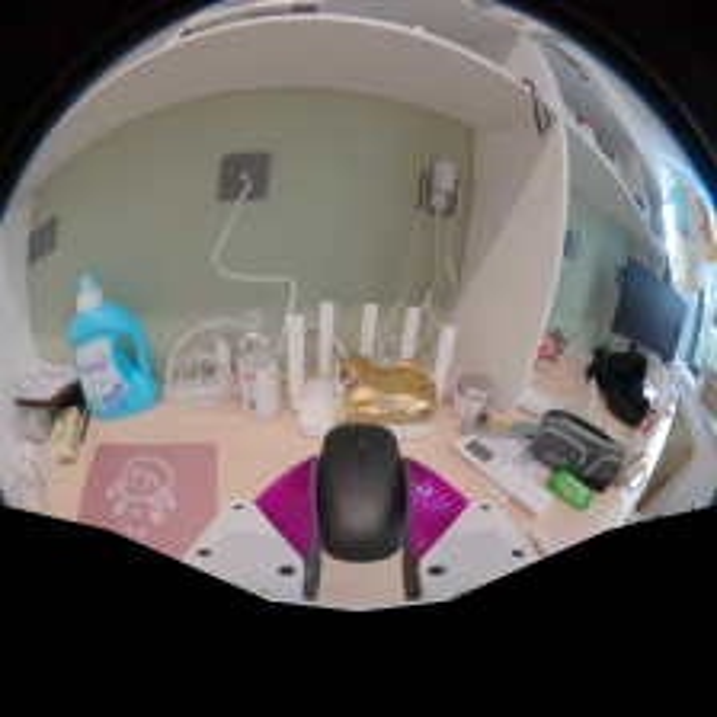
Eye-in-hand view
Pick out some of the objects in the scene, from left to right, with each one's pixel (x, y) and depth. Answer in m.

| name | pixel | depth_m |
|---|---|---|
| clear plastic bottle | [257, 366] | 0.410 |
| white wifi router | [318, 401] | 0.470 |
| gold foil package | [398, 395] | 0.420 |
| white power adapter | [443, 171] | 0.431 |
| glass jar | [468, 401] | 0.477 |
| white remote control | [472, 449] | 0.408 |
| green packet | [564, 484] | 0.323 |

